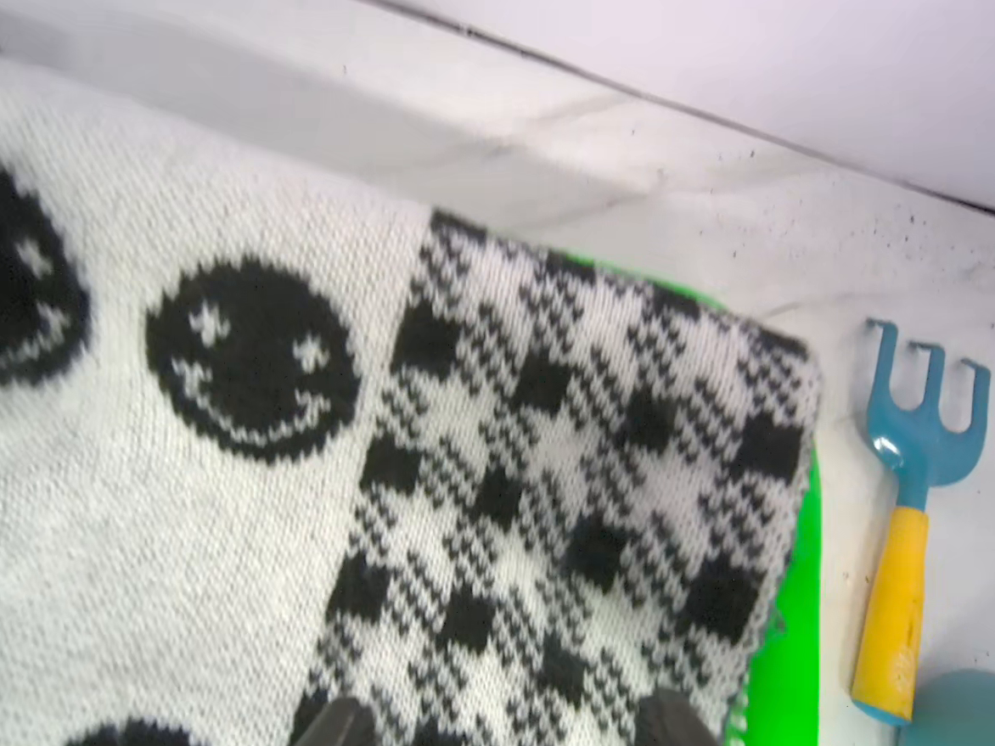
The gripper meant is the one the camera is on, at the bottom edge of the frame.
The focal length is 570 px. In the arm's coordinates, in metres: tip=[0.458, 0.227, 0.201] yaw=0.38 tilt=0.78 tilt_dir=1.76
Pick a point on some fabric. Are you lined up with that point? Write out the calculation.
Fabric: pixel (288, 446)
Where the gripper would land if lowered vertically: (453, 664)
Offset right in the image ~ -0.056 m
Offset up in the image ~ 0.062 m
Image right, in the arm's axes = (cos(yaw), sin(yaw)) = (cos(0.38), sin(0.38)) = (0.929, 0.371)
Image up, in the arm's axes = (-sin(yaw), cos(yaw)) = (-0.371, 0.929)
Move = offset right * image right + offset up * image up = -0.056 * (0.929, 0.371) + 0.062 * (-0.371, 0.929) = (-0.075, 0.037) m
New position = tip + move = (0.458, 0.227) + (-0.075, 0.037) = (0.383, 0.264) m
Distance to move = sqrt((-0.075)**2 + 0.037**2) = 0.084 m
Lined up (within 0.02 m)? 0.084 >= 0.02, so no
